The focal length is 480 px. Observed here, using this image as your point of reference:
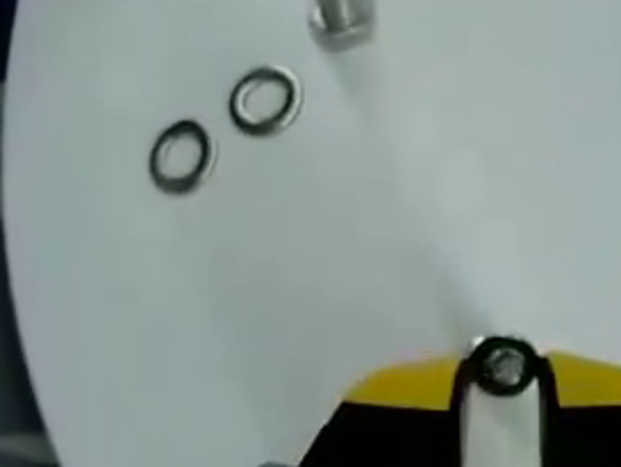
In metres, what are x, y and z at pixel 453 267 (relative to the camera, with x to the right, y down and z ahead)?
(0.055, 0.014, 0.181)

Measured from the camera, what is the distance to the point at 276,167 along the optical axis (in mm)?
211

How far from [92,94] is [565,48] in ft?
0.85

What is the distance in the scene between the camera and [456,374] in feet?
0.31

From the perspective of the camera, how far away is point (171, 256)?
214 mm

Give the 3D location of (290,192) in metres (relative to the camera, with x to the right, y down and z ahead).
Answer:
(-0.009, -0.017, 0.207)

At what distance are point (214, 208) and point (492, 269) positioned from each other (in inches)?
4.76

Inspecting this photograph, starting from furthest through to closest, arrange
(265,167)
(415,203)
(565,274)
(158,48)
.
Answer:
(158,48), (265,167), (415,203), (565,274)

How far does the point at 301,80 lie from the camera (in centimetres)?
22.0

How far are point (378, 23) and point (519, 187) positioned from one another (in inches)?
4.19

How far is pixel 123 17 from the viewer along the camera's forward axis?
26.6 cm

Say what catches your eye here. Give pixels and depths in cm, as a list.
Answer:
- small washer (506, 365): 12.3 cm

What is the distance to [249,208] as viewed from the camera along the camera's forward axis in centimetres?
21.0

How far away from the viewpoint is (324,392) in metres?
0.18

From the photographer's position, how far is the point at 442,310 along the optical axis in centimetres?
17.9

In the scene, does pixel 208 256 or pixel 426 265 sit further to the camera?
pixel 208 256

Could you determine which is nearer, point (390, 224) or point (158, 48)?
point (390, 224)

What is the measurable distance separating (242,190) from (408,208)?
0.07m
